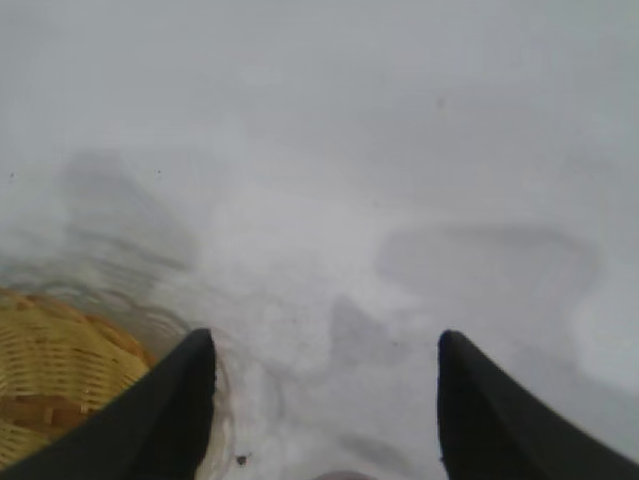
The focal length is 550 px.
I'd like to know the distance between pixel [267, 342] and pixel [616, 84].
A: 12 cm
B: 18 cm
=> B: 18 cm
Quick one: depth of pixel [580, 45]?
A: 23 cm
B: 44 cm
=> A: 23 cm
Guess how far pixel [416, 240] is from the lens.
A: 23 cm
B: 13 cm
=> A: 23 cm
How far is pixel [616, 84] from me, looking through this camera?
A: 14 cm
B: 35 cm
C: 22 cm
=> C: 22 cm
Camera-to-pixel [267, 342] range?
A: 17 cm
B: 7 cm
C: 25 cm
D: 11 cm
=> C: 25 cm
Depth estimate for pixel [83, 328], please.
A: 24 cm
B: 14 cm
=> A: 24 cm
